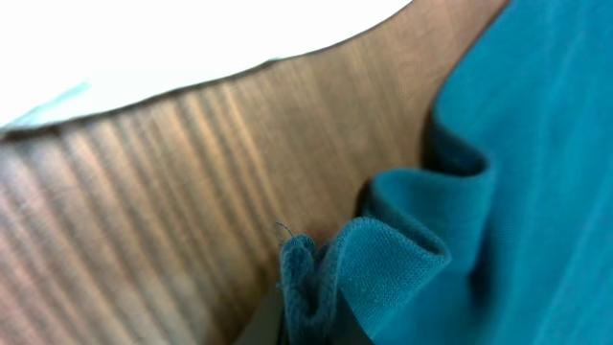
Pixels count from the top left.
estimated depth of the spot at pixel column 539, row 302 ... 18.4 centimeters
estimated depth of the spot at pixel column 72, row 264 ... 8.3 centimeters
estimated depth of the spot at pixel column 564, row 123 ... 17.4 centimeters
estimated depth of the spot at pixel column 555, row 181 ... 17.9 centimeters
